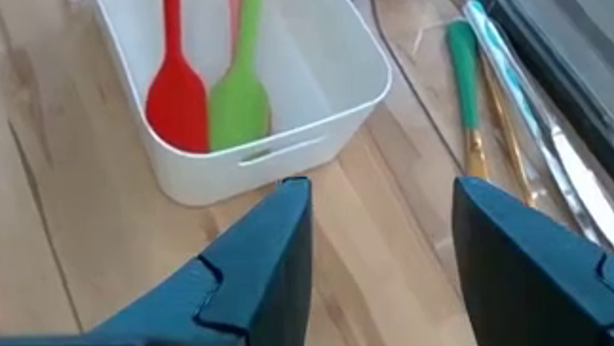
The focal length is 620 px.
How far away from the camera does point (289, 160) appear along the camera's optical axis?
1.190 ft

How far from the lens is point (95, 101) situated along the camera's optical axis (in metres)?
0.393

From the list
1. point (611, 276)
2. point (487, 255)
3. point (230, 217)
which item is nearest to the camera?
point (611, 276)

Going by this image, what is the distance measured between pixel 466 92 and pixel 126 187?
9.53 inches

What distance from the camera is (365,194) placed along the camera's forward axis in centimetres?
40.0

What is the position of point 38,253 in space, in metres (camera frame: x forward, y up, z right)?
(0.346, -0.042, -0.143)

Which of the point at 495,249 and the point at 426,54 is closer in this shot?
the point at 495,249

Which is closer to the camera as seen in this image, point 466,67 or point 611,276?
point 611,276

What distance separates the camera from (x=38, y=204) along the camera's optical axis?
358 mm

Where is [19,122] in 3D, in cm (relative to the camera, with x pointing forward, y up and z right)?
(37.7, 3.1, -17.1)

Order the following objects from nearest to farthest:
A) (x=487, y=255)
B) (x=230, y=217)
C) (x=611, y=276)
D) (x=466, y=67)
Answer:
(x=611, y=276)
(x=487, y=255)
(x=230, y=217)
(x=466, y=67)

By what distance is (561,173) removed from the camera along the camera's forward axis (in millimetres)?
430

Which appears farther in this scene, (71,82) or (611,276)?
(71,82)

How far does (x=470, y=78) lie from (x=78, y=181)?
0.900 ft

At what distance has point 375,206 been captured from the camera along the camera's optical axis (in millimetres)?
397

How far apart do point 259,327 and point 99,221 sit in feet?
1.034

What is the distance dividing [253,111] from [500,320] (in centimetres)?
30.4

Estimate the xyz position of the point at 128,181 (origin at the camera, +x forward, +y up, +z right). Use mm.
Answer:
(374, -4, -105)

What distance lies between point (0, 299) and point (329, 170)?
196 mm

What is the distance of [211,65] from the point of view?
0.415 meters

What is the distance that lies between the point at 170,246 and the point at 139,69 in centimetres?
12.1

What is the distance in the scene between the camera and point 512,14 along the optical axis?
0.476 metres

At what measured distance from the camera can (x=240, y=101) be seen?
37.7 centimetres
